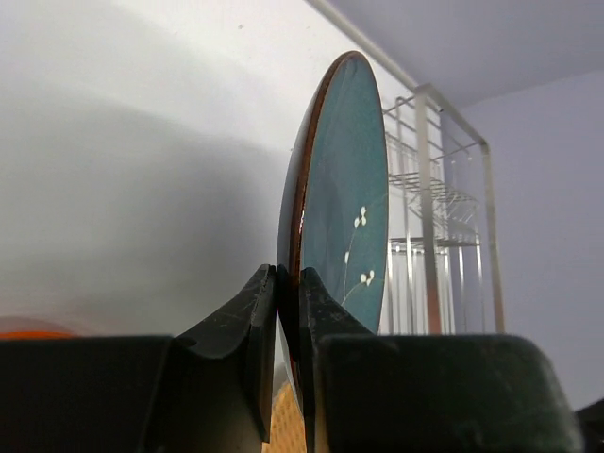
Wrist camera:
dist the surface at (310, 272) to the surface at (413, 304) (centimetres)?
about 51.1 cm

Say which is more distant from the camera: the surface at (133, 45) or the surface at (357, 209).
the surface at (133, 45)

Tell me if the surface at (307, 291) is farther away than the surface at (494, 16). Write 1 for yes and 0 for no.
0

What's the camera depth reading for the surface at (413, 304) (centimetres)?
about 60.2 cm

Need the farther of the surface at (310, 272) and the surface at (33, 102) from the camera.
the surface at (33, 102)

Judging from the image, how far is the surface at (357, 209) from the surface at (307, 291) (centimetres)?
about 9.6 cm

